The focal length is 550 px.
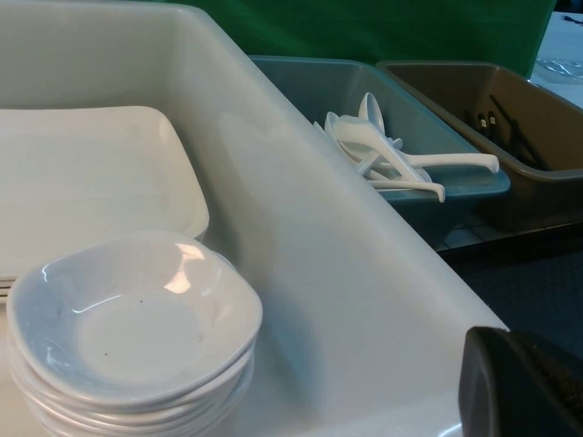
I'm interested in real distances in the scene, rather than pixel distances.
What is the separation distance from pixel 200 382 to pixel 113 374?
5.0cm

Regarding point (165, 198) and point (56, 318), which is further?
point (165, 198)

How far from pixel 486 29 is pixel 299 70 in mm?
301

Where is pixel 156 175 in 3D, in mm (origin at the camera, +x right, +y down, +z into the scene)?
(-121, -39, 496)

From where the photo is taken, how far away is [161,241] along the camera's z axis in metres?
0.356

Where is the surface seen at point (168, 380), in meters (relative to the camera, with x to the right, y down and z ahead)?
(-0.064, 0.085, 0.287)

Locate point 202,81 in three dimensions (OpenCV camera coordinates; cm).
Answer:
(-8.3, -12.8, 51.5)

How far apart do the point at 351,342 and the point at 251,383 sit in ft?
0.293

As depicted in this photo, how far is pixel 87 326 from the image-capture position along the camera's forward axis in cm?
31.6

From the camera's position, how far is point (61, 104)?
1.777ft

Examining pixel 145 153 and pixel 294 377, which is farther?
pixel 145 153

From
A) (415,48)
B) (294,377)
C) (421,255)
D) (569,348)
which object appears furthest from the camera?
(415,48)

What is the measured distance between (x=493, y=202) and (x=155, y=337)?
400 mm

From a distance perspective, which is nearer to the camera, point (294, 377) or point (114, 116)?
point (294, 377)

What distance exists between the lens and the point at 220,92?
478 mm

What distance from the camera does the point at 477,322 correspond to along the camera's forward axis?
24.6 centimetres

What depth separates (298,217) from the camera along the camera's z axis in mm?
368

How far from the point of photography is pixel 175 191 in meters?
0.476

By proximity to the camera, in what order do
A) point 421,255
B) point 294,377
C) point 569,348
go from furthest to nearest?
point 569,348, point 294,377, point 421,255

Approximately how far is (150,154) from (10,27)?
15.7 centimetres

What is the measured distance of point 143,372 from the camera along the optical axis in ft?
0.975

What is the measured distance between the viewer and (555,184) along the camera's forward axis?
1.743 feet

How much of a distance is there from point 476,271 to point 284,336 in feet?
0.746
